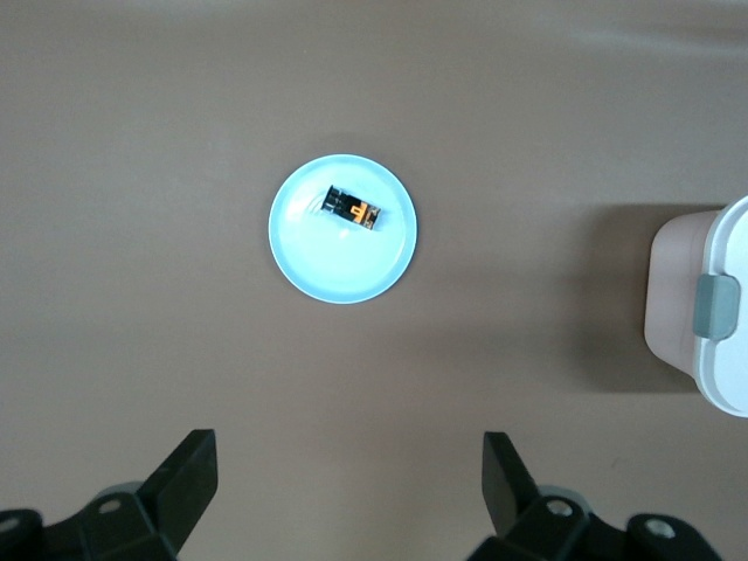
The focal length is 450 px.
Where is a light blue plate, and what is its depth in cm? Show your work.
Location: (339, 263)
Edge pixels: (268, 229), (417, 229)
Span in the image = 417 - 268 = 149 px
Physical span ≈ 18.8 cm
Distance from the camera = focal length * physical span / span in the image = 450 * 18.8 / 149 = 56.8 cm
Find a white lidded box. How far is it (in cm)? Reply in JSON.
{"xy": [712, 310], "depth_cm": 45.1}
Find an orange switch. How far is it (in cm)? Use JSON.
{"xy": [352, 209], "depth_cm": 54.4}
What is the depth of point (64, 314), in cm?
58.7
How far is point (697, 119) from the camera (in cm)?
58.1
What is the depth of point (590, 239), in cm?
59.6
